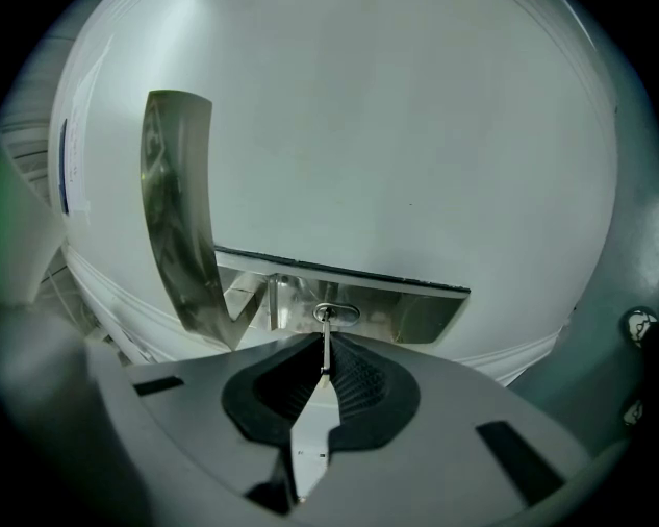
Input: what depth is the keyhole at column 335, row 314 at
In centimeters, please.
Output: 13.7
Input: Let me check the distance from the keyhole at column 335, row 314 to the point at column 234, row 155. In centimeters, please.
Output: 14.8
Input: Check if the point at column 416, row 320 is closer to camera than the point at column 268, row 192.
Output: no
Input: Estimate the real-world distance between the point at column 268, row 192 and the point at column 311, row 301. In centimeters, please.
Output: 9.3
